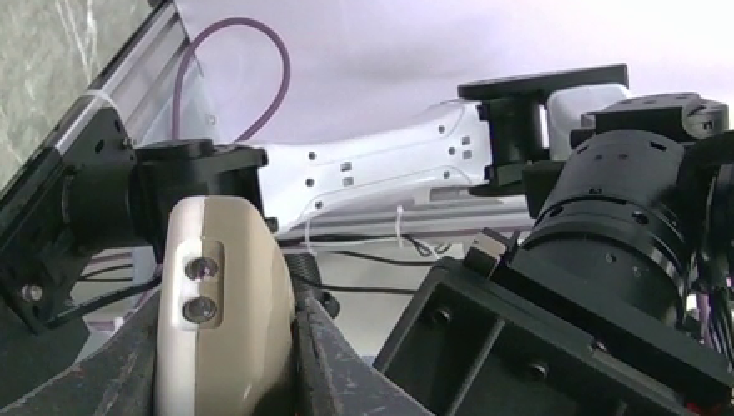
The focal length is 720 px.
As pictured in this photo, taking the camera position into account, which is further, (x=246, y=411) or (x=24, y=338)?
(x=24, y=338)

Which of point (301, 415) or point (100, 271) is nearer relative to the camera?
point (301, 415)

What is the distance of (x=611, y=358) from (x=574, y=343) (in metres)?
0.011

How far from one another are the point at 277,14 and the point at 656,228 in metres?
0.536

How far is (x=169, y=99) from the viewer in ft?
2.288

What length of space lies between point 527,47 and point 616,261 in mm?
534

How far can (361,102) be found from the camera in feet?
2.586

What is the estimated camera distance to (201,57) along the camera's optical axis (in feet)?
2.474

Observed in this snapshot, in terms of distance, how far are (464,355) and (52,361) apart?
1.212ft

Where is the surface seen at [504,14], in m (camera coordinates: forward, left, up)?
(0.716, -0.129, 0.185)

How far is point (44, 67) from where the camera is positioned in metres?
0.502

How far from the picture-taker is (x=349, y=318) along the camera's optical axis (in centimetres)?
102.4

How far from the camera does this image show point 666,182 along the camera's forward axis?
27.5 centimetres

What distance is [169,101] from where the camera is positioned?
69.7 centimetres

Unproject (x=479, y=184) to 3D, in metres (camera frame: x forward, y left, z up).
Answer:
(0.560, -0.082, 0.017)

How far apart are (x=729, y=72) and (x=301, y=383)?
2.517 feet

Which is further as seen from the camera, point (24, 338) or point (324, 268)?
point (324, 268)

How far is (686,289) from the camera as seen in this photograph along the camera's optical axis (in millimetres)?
256

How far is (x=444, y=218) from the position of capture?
820 mm

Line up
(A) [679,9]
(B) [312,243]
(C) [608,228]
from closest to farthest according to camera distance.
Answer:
(C) [608,228], (A) [679,9], (B) [312,243]

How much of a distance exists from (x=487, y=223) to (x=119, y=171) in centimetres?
44.5

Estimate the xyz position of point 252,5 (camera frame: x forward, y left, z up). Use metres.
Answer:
(0.714, 0.116, 0.201)

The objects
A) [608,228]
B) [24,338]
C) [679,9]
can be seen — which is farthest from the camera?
[679,9]
